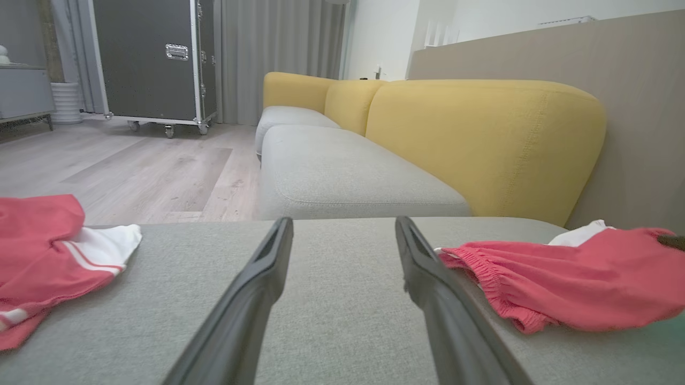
Find the distance between point (496, 113) and the camera. Tell me briefly. -> 28.6 in, roughly.
For this image, determine the depth of point (572, 206). Answer in a sentence. -> Point (572, 206) sits about 30.3 in away.
Would point (118, 271) be farther from the viewpoint than point (291, 84)? -> No
distance camera point (244, 340)
Answer in a sentence. -> The depth is 2.4 in.
